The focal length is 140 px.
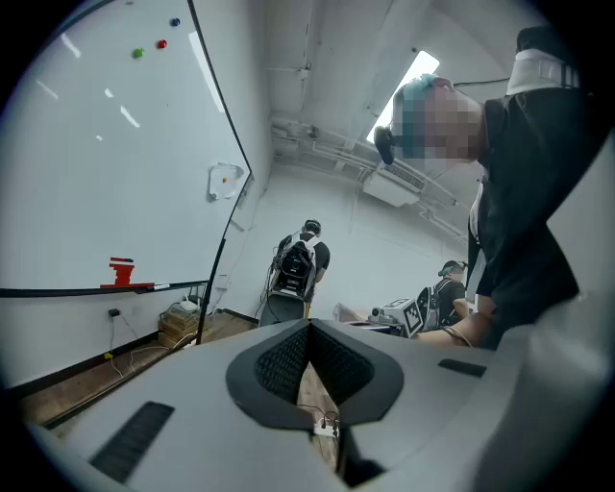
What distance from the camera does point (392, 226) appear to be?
279.4 centimetres

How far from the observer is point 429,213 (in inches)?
101.66

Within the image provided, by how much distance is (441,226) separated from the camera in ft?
8.824

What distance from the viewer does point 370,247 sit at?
8.724ft

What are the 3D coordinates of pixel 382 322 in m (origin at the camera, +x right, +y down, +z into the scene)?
(0.150, 0.149, 0.254)

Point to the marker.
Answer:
(160,286)

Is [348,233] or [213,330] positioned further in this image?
[348,233]

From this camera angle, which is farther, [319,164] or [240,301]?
[319,164]

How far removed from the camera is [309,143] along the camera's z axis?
85.68 inches

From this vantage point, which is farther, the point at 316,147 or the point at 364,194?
the point at 364,194

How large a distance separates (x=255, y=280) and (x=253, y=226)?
93.8cm

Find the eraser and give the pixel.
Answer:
(121, 272)

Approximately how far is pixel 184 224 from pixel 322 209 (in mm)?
2339

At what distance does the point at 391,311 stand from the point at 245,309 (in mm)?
2500

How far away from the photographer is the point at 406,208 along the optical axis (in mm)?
2887

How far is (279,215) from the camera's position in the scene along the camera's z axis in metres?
2.543

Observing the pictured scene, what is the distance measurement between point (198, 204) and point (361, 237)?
259.0cm

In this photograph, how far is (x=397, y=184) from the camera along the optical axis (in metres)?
2.218

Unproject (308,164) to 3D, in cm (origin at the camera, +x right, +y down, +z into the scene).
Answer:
(2.3, -168.2, 269.7)
